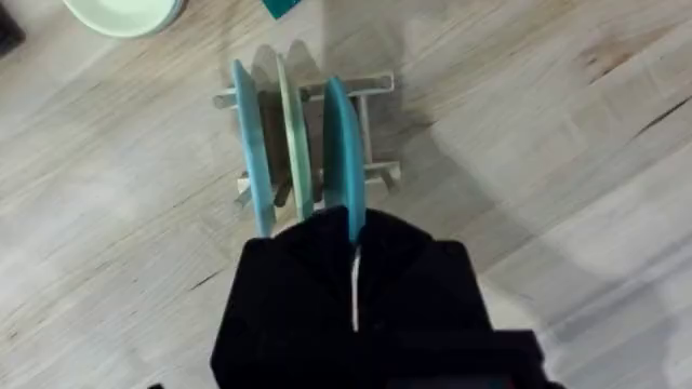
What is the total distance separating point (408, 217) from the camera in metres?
0.336

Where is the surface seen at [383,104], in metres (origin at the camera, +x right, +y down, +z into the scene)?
(0.025, -0.066, 0.309)

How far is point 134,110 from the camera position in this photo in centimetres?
30.1

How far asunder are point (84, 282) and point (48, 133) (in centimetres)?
12.7

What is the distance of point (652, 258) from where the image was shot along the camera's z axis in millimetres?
358

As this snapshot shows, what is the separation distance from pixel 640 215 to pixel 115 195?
444 mm

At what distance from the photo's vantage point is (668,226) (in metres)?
0.350

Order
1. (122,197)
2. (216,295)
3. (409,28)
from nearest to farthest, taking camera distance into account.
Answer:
(409,28), (122,197), (216,295)

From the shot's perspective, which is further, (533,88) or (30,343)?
(30,343)

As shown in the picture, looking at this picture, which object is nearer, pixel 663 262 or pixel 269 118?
pixel 269 118

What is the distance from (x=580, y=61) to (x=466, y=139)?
0.346 ft

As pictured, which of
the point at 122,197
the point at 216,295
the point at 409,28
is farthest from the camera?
the point at 216,295

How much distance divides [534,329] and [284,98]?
1.032 ft

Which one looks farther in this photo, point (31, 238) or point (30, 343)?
point (30, 343)

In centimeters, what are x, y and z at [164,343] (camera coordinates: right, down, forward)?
(-16.7, 13.9, 35.4)

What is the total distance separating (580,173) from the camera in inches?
13.11

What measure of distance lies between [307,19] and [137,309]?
282 mm

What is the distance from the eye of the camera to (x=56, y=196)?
1.033 feet

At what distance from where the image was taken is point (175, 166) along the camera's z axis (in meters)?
0.314

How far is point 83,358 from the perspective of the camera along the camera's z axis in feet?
1.161

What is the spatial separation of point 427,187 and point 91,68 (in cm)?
27.3

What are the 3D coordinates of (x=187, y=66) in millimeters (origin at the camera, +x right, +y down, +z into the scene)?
(-122, -92, 295)

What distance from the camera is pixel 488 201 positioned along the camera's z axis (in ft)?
1.100
